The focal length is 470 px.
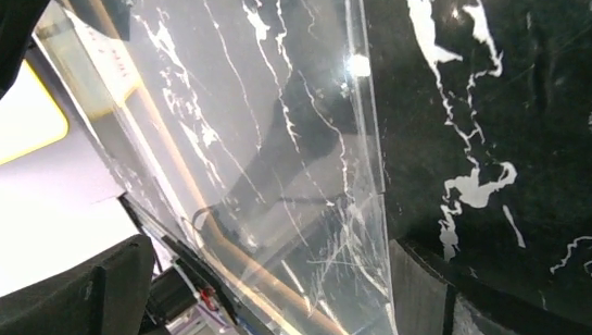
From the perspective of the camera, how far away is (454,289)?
94 millimetres

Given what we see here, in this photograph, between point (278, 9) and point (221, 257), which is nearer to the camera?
point (278, 9)

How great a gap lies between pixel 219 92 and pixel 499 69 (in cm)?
13.5

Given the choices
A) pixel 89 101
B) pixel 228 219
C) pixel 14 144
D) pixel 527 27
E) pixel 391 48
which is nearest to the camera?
pixel 527 27

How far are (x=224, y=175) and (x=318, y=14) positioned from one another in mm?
154

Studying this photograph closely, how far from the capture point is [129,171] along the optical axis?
0.574 metres

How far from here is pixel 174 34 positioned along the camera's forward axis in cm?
20.5

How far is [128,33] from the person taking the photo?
258 mm

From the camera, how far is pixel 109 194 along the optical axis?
854 millimetres

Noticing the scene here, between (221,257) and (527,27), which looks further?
(221,257)

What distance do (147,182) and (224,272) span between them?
0.142 m

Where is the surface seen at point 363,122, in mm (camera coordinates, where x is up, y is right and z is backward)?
(12, 19, -132)

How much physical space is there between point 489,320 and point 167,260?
77.0cm

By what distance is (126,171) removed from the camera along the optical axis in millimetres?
601

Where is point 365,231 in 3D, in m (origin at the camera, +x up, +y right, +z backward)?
(-0.022, 0.024, -0.164)

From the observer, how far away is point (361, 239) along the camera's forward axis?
170mm

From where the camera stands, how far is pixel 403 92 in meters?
0.112

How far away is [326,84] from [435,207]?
46 mm

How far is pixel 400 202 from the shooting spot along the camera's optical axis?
138 mm

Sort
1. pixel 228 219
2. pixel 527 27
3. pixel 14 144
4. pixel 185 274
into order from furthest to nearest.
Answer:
pixel 14 144 > pixel 185 274 > pixel 228 219 > pixel 527 27

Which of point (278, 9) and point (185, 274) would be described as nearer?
point (278, 9)

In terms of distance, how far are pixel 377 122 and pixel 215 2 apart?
0.074 meters

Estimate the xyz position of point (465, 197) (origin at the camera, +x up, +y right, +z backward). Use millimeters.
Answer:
(-7, 41, -115)
